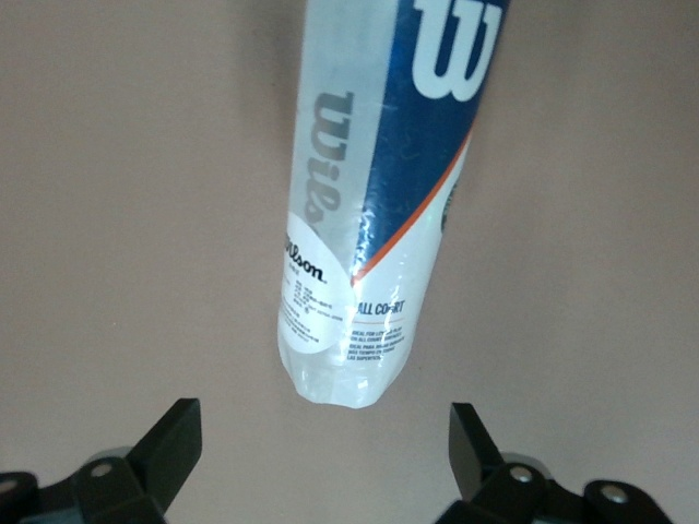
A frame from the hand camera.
Which object, the can at column 366, row 218 or point column 279, row 276, has more distance to the camera?
(A) the can at column 366, row 218
(B) point column 279, row 276
-> (B)
how much behind point column 152, row 107 is point column 21, row 408
(A) 276 millimetres
(B) 128 millimetres
(C) 59 millimetres
(D) 598 millimetres
-> (B)
What's the camera's distance to point column 418, row 202?
(A) 77 millimetres
(B) 162 millimetres
-> (B)
Which sits closer to the camera, point column 494, row 325 or point column 377, row 218, in this frame?
(A) point column 377, row 218
(B) point column 494, row 325
-> (A)
